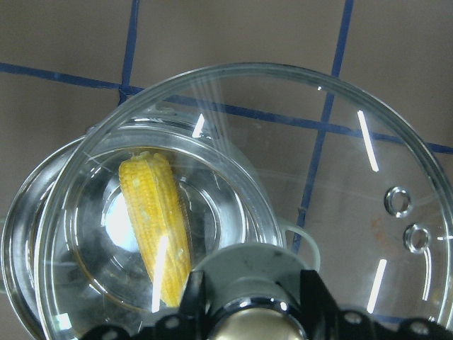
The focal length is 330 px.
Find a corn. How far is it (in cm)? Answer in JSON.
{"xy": [146, 182], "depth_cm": 30.8}
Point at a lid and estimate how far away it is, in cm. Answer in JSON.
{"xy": [236, 129], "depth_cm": 39.9}
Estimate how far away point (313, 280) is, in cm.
14.3
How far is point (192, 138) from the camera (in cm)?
26.4
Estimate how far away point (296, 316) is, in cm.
13.0
